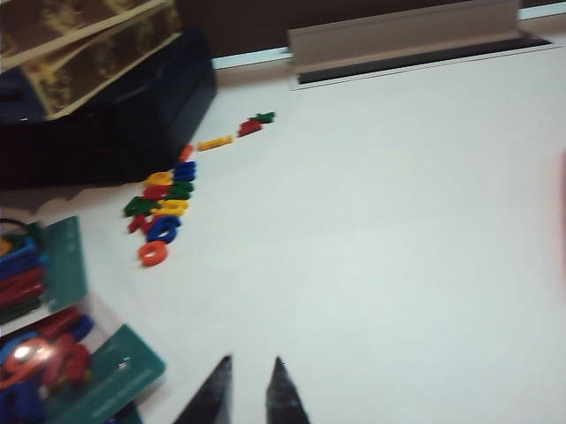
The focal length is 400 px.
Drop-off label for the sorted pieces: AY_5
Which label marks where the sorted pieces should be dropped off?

AY_5

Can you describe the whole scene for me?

A white surface takes up most of the view, with small plastic pieces in red, blue, yellow and green scattered toward the left. More colorful pieces sit in open containers at the left edge, near a dark box-like object. The dark tips of a gripper poke in at the bottom.

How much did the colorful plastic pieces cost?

The photo can't show that.

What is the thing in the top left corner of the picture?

It's a dark box-like object with a tan, patterned piece on top of it.

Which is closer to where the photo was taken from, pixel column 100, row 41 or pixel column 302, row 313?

pixel column 302, row 313

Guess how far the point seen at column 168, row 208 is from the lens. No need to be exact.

about 369 millimetres

